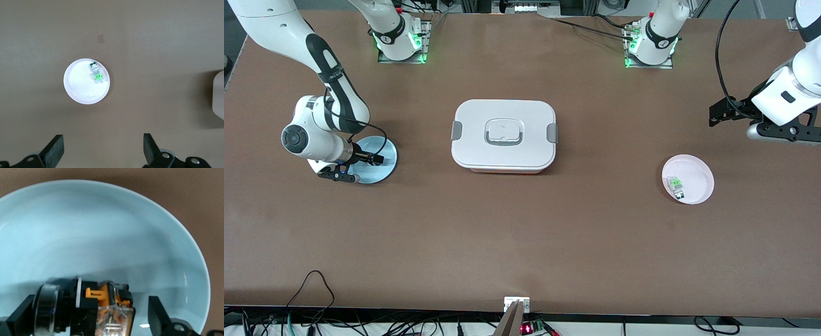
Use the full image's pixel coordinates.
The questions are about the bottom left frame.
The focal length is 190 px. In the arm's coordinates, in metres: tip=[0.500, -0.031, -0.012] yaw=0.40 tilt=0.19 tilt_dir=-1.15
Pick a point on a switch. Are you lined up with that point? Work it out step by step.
Switch: at (84, 314)
Spot straight below the gripper: (95, 301)
Gap right in the image ~ -0.005 m
Gap up in the image ~ 0.017 m, after correcting for the viewing angle (in raw pixels, the point is below the landing spot)
Image right, in the arm's axes = (cos(yaw), sin(yaw)) = (cos(0.40), sin(0.40)) = (0.921, 0.389)
Image up, in the arm's axes = (-sin(yaw), cos(yaw)) = (-0.389, 0.921)
Move = gap right * image right + gap up * image up = -0.005 * (0.921, 0.389) + 0.017 * (-0.389, 0.921) = (-0.011, 0.014) m
New position = tip + move = (0.500, -0.031) + (-0.011, 0.014) = (0.489, -0.017) m
Length of the move = sqrt((-0.011)**2 + 0.014**2) = 0.018 m
Lined up (within 0.02 m)? 0.018 < 0.02, so yes
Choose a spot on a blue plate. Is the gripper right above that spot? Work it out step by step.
Blue plate: at (80, 236)
Spot straight below the gripper: (95, 301)
Gap right in the image ~ -0.009 m
Gap up in the image ~ 0.061 m
Image right, in the arm's axes = (cos(yaw), sin(yaw)) = (cos(0.40), sin(0.40)) = (0.921, 0.389)
Image up, in the arm's axes = (-sin(yaw), cos(yaw)) = (-0.389, 0.921)
Move = gap right * image right + gap up * image up = -0.009 * (0.921, 0.389) + 0.061 * (-0.389, 0.921) = (-0.032, 0.053) m
New position = tip + move = (0.500, -0.031) + (-0.032, 0.053) = (0.468, 0.022) m
Length of the move = sqrt((-0.032)**2 + 0.053**2) = 0.062 m
Lined up (within 0.02 m)? 0.062 >= 0.02, so no
